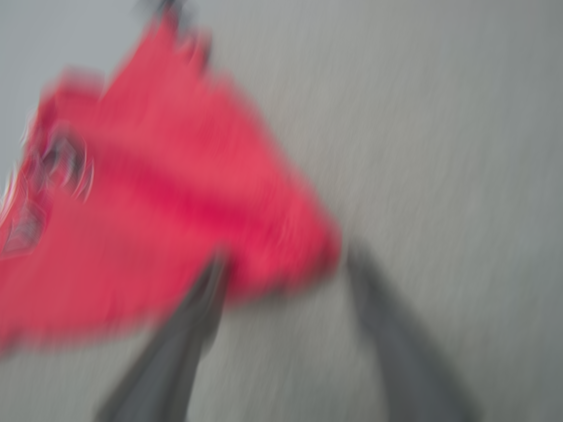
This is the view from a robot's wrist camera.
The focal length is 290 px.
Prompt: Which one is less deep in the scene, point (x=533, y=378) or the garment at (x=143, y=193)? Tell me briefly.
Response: Going with point (x=533, y=378).

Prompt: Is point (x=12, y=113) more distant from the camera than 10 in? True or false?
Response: true

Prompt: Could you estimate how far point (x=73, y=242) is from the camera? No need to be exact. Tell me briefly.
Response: Its depth is about 7 in.

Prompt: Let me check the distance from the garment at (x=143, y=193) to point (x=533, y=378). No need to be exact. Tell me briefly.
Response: I'd say 7 in.

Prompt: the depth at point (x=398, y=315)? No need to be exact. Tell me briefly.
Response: Point (x=398, y=315) sits about 3 in away.

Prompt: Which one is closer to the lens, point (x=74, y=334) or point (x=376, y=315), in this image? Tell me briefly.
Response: I'd say point (x=376, y=315).

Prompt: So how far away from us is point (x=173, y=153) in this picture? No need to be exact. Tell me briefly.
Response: Estimated at 6 in.

